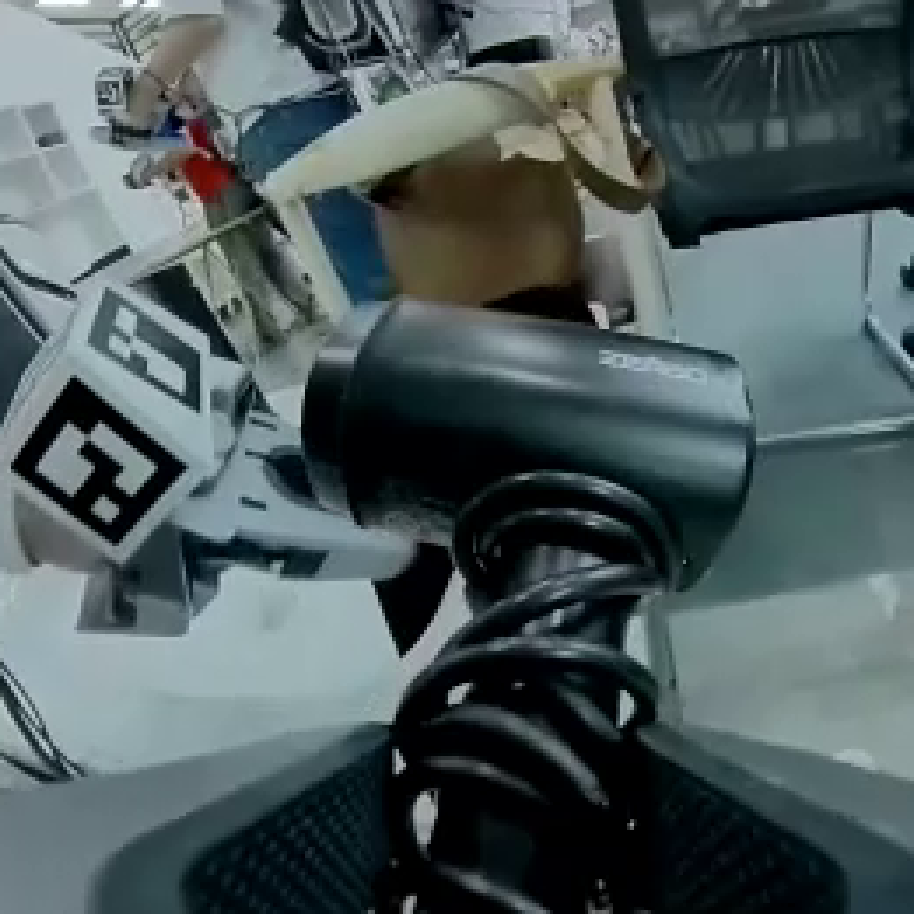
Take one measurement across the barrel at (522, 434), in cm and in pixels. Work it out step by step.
Actual size ~ 11.0 cm
Endpoints: (301, 389), (747, 481)
Size in the image = sqrt((747 - 301)**2 + (481 - 389)**2) = 455 px
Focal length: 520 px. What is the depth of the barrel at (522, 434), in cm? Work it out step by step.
Distance = focal length * actual size / size in the image = 520 * 11.0 / 455 = 12.6 cm
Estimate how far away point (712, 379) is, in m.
0.123
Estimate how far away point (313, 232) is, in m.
0.541
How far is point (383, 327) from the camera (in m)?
0.126
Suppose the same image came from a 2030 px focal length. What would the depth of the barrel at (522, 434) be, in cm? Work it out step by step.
Distance = focal length * actual size / size in the image = 2030 * 11.0 / 455 = 49.1 cm
